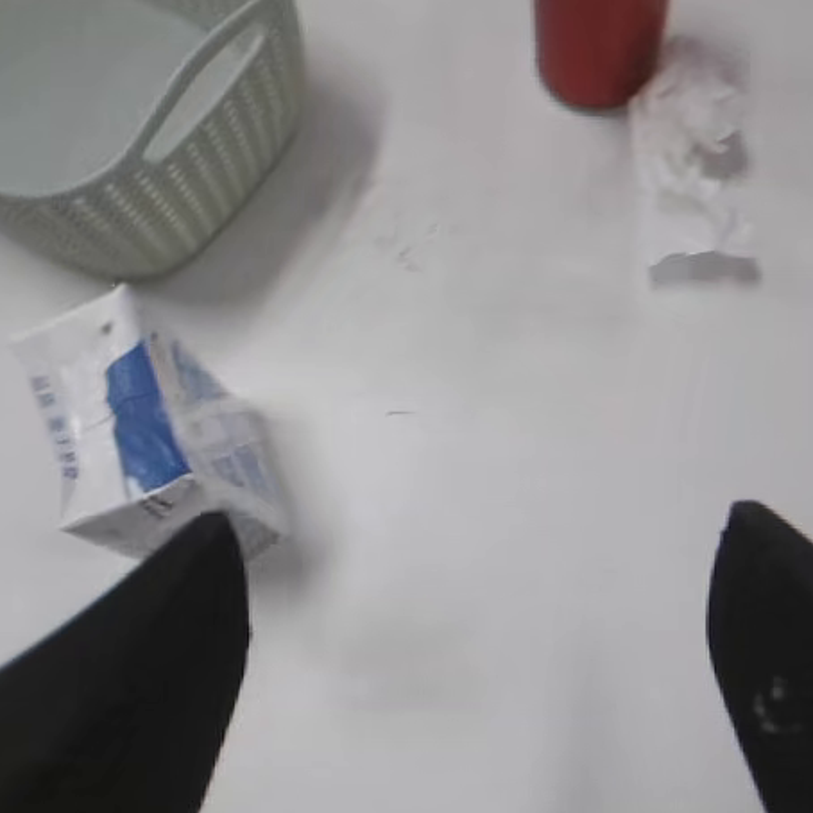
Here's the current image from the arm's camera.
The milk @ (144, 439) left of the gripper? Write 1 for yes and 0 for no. 1
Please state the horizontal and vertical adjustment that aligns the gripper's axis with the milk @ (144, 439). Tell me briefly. Move 8.7 centimeters to the left and 3.3 centimeters down.
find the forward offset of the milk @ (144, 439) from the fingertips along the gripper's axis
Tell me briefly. I'd say 11.0 centimeters.
